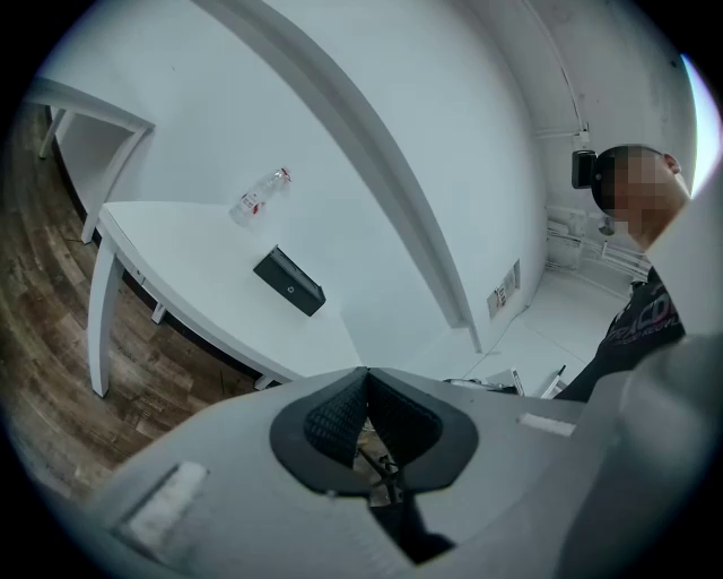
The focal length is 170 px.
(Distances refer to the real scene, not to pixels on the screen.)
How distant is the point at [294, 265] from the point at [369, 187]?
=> I'd say 531 millimetres.
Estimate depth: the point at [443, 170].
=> 705 millimetres.
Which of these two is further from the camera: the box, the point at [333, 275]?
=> The point at [333, 275] is deeper.
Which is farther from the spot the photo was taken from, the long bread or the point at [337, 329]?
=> I can't find the long bread in this picture.
